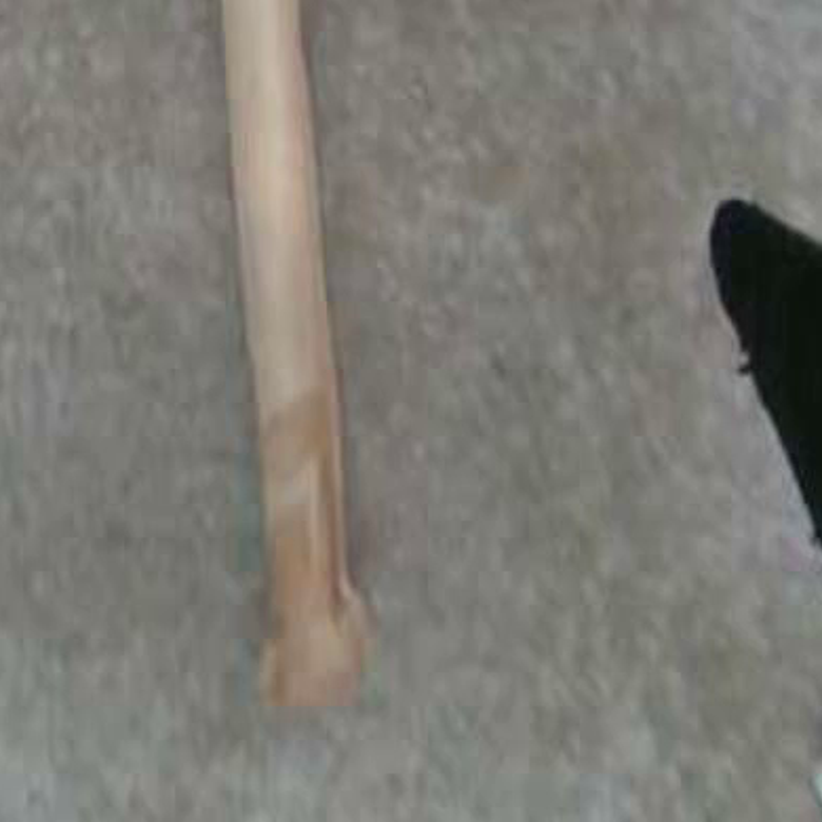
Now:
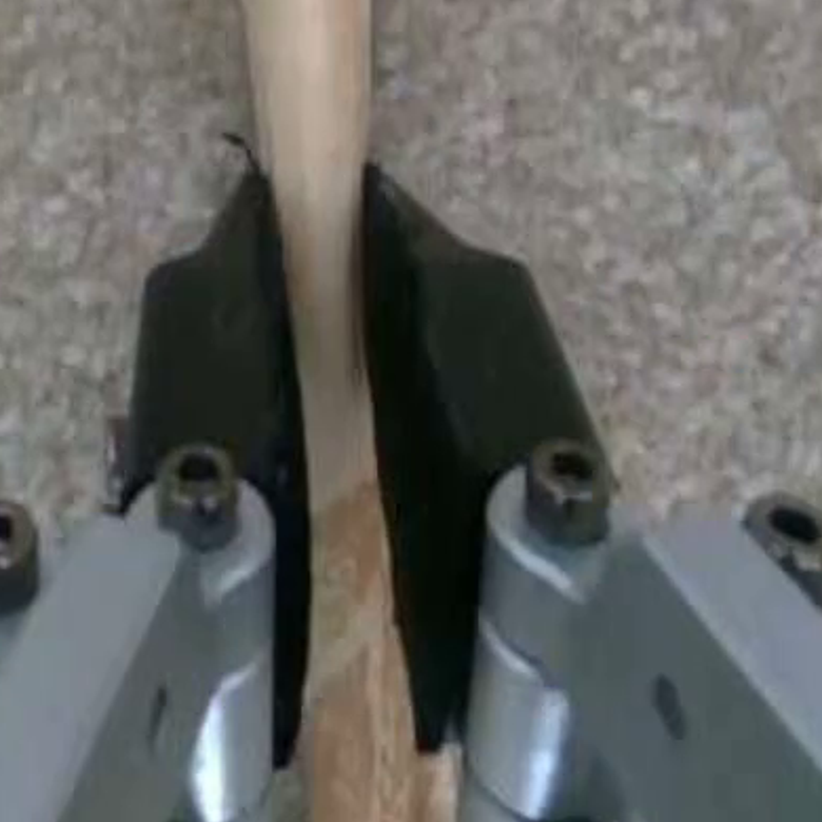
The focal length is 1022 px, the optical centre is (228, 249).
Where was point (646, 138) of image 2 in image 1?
[427, 217]
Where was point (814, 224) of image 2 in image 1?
[536, 286]
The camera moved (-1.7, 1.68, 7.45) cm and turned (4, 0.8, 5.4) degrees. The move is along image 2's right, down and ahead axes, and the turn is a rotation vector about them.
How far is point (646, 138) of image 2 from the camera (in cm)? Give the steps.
In image 1: (427, 217)
Lens distortion: small, but non-square pixels can throw off triangulation
Depth ≈ 13.1 cm
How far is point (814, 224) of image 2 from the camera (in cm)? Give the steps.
In image 1: (536, 286)
Lens distortion: small
With the camera's turn undone = (536, 286) rotated by (-4, -0.8, -5.4) degrees = (527, 329)
Shift in x = 527 - 814 = -287 px
Pixels from centre = 527 - 228 = 299 px
Depth = (focal length · move right - pixels from centre · move ahead) / shift = (1022 · (-1.7) - 299 · 7.45) / (-287) = (-1737.4 - 2227.55) / (-287) = -3964.95 / (-287) = 13.8 cm
